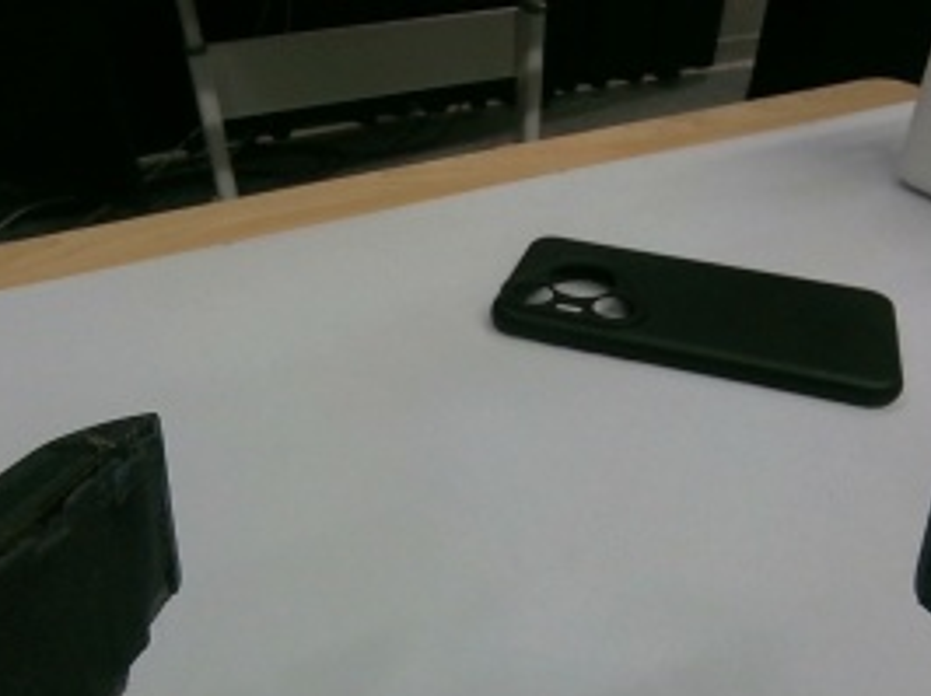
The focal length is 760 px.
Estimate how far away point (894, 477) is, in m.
0.26
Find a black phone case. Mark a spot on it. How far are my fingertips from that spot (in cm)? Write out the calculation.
Where the fingertips would meet: pixel (540, 471), depth: about 11.4 cm
Black phone case: pixel (792, 334), depth: about 30.7 cm
Ahead = object depth - fingertip depth = 30.7 - 11.4 = 19.3 cm
Right of the fingertips: about 11.9 cm
Down from the fingertips: about -4.3 cm
Distance = sqrt(ahead^2 + right^2 + down^2) = sqrt(19.3^2 + 11.9^2 + (-4.3)^2) = 23.1 cm
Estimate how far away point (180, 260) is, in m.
0.37
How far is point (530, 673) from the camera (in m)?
0.20
